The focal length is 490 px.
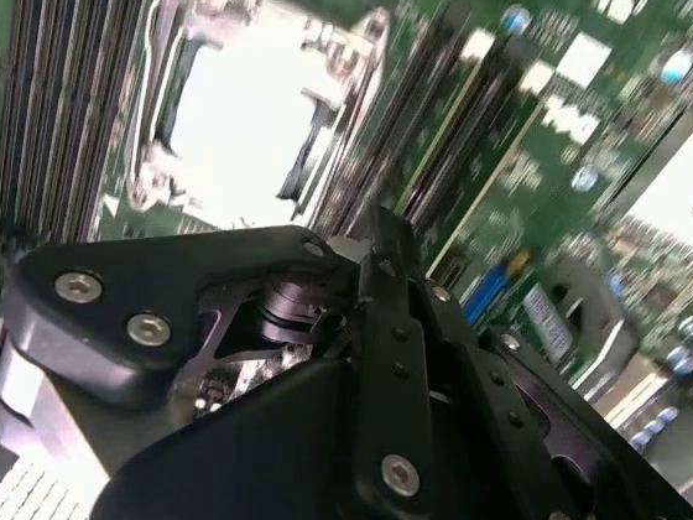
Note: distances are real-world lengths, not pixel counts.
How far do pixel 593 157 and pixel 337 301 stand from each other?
11.9 cm

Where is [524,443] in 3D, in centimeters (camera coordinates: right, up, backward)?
(2.9, -3.0, -7.9)

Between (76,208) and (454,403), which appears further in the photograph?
(76,208)

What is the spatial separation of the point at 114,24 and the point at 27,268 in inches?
4.90

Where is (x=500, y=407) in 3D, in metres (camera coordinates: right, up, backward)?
(0.027, -0.026, -0.086)

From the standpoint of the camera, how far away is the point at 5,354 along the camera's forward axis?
0.231 ft

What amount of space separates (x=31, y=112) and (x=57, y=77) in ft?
0.06

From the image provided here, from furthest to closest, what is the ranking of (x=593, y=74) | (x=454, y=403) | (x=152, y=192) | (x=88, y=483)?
(x=152, y=192), (x=593, y=74), (x=454, y=403), (x=88, y=483)

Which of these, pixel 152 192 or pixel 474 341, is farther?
pixel 152 192

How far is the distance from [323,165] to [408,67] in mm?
45

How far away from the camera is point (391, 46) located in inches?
6.36

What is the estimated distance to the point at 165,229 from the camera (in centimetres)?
20.1

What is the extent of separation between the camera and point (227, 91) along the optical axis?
0.17 metres

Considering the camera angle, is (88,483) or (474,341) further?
(474,341)

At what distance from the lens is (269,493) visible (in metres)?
0.06

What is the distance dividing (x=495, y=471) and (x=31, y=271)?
0.07m

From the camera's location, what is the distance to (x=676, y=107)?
16.8 cm

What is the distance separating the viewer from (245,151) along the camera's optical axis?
176 millimetres

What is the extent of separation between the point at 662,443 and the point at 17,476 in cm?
29.3

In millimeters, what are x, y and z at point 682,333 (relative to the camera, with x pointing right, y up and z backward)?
(148, -32, -212)

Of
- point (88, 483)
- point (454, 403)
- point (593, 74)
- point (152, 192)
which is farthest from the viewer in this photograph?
point (152, 192)

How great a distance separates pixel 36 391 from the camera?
0.228ft

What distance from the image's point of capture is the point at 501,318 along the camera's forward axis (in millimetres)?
183
